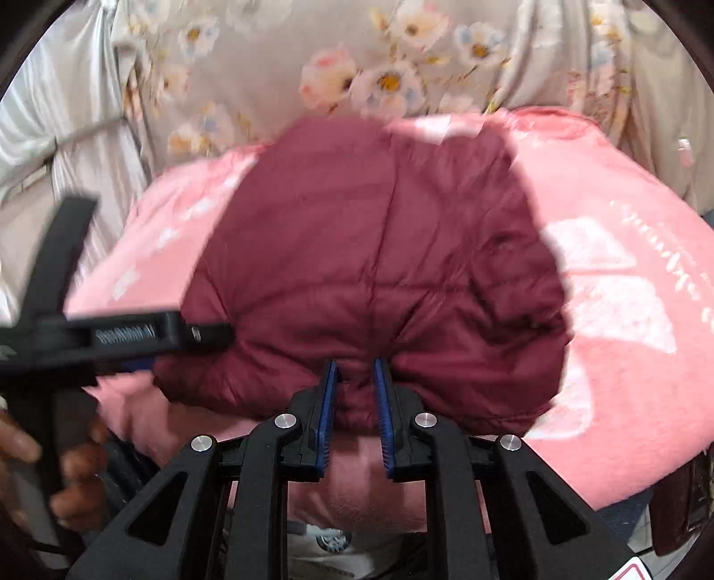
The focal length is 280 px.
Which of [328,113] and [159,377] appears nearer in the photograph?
[159,377]

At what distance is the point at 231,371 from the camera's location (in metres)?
0.133

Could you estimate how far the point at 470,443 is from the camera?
69mm

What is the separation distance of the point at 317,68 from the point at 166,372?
802mm

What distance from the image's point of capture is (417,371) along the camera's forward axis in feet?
0.377

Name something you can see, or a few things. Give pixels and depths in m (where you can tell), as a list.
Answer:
- jacket [379,250]
- pink blanket [625,290]
- pale floral cloth [357,67]: 0.566 m

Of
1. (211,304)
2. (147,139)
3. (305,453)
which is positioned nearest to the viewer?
(305,453)

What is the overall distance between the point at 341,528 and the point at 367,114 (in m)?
0.900

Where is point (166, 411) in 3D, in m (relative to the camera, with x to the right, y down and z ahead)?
(-0.142, 0.085, 0.156)

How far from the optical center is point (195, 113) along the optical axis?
2.156ft

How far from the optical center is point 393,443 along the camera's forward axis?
0.225 feet

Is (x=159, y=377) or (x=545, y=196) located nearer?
(x=159, y=377)

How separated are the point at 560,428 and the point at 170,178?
108.4 cm

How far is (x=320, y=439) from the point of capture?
71mm

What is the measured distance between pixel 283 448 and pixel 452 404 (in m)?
0.075

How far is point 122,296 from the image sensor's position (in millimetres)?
387

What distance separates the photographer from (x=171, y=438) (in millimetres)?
139

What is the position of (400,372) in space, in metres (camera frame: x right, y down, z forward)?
(0.019, 0.034, 0.118)
